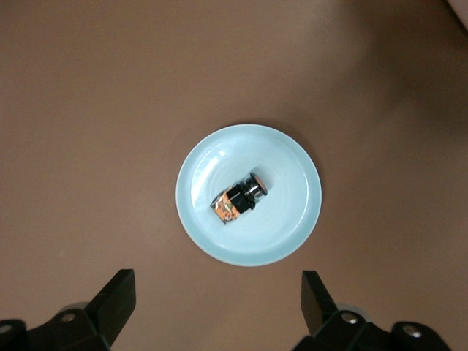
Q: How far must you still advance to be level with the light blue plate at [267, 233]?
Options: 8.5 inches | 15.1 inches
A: 8.5 inches
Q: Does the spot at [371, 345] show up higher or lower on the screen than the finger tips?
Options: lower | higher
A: lower
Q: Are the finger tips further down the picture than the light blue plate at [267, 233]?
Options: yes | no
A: yes
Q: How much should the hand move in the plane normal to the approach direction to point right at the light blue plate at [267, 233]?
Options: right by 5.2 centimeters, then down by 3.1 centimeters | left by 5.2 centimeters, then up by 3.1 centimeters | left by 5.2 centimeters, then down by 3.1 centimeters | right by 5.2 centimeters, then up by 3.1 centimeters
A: right by 5.2 centimeters, then down by 3.1 centimeters
